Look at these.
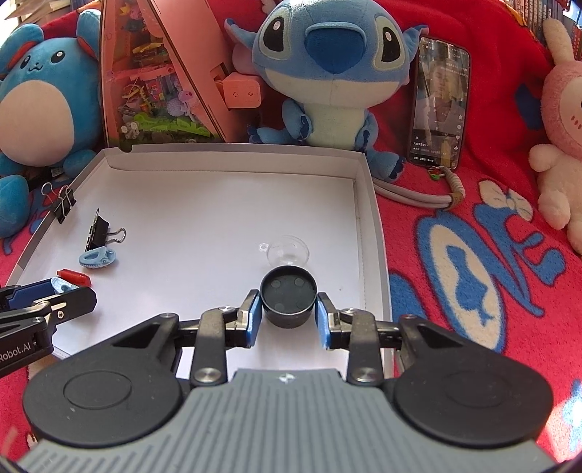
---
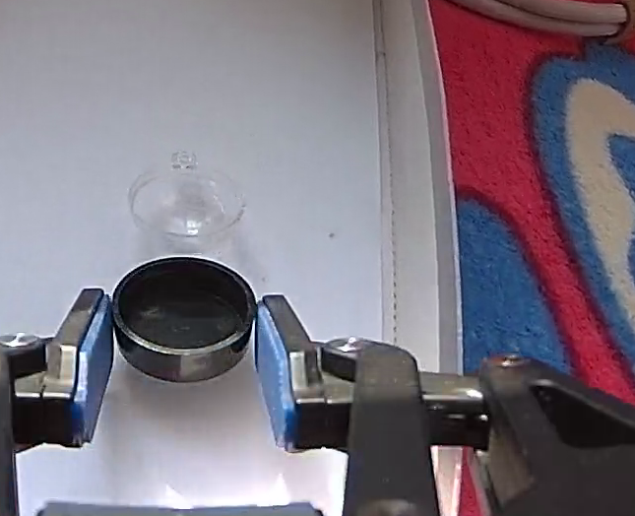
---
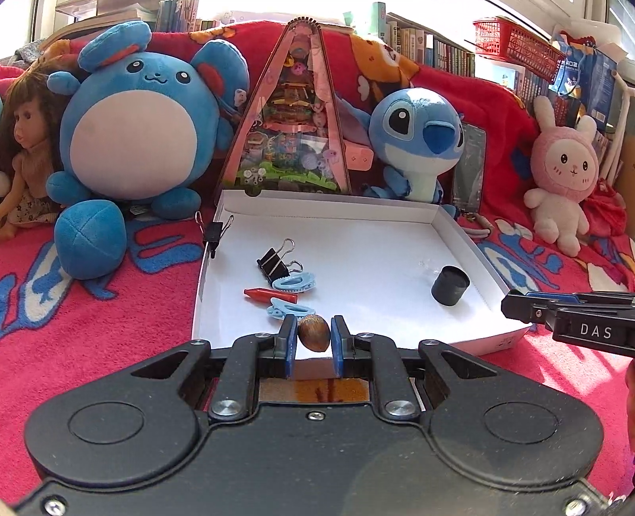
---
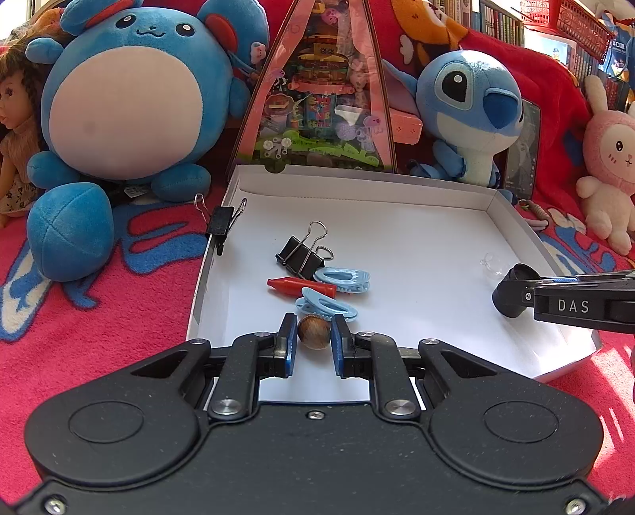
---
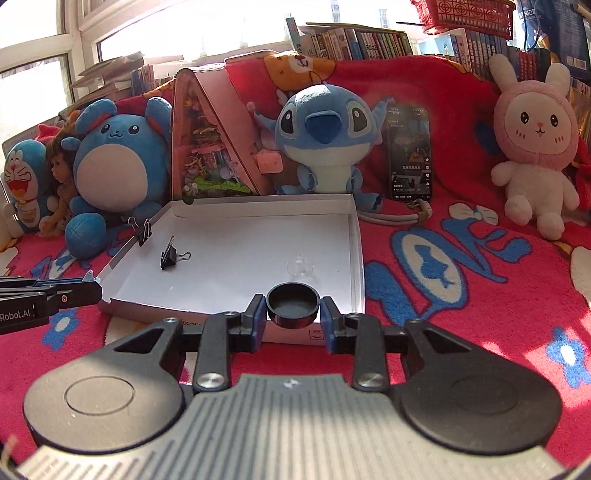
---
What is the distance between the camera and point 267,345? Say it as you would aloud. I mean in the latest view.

two hundred twenty-nine millimetres

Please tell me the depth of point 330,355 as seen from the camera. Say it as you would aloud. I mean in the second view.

one hundred nine millimetres

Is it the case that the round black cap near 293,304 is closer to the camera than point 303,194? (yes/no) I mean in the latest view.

yes

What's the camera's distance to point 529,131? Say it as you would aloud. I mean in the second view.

two hundred thirty-three millimetres

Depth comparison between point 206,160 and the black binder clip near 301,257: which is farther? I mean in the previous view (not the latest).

point 206,160

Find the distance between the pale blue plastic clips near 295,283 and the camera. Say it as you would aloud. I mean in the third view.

two hundred sixty-two millimetres

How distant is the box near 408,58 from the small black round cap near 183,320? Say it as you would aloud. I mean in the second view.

one hundred eight millimetres

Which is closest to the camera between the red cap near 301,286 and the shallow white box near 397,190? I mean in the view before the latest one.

the red cap

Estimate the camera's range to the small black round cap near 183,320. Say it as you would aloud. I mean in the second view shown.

one hundred fifty-five millimetres

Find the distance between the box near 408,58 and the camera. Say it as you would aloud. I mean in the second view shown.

two hundred thirteen millimetres

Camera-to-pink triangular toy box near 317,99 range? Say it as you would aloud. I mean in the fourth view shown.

two hundred sixty millimetres

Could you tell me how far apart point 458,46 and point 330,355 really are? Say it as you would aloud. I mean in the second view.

one hundred seventy-two millimetres

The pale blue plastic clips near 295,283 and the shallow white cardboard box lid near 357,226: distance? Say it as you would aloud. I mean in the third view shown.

one hundred forty-three millimetres

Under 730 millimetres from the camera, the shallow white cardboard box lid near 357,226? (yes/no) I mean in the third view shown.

yes

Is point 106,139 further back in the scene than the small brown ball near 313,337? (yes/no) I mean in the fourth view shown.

yes

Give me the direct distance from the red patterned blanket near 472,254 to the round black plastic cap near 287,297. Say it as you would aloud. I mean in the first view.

one hundred seventy-eight millimetres

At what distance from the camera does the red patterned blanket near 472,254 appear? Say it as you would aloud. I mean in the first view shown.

two hundred four millimetres

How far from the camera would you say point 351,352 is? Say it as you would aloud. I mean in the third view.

one hundred millimetres

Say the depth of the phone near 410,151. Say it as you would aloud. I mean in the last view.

four hundred nine millimetres

